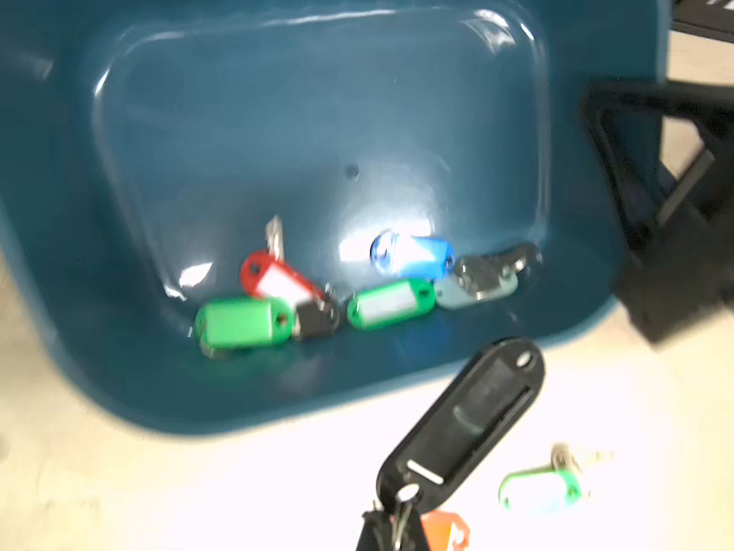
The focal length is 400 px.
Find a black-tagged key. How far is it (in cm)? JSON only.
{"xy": [505, 400], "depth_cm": 10.2}
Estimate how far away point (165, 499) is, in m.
0.198
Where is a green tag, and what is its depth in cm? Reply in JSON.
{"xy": [232, 322], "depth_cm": 19.2}
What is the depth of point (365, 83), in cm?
20.6
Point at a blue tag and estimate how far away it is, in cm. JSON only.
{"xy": [421, 257], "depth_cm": 21.8}
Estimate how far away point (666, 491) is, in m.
0.249
